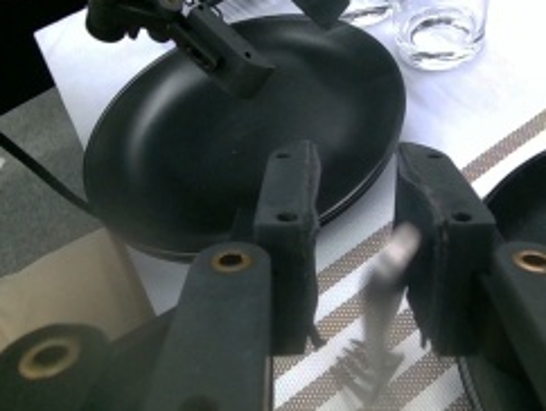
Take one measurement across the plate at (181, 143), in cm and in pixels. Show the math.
Real size: about 20.6 cm
Opposite edges: (84, 177), (402, 89)
Size in pixels = sqrt((402 - 84)^2 + (177 - 89)^2) = 330 px
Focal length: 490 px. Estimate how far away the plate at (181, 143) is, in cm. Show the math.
Depth = focal length * real size / size in pixels = 490 * 20.6 / 330 = 30.6 cm
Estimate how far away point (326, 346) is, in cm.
24.2
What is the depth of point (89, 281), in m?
0.402
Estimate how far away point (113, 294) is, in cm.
39.0
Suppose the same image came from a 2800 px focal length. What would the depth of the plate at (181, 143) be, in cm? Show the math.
Depth = focal length * real size / size in pixels = 2800 * 20.6 / 330 = 174.8 cm
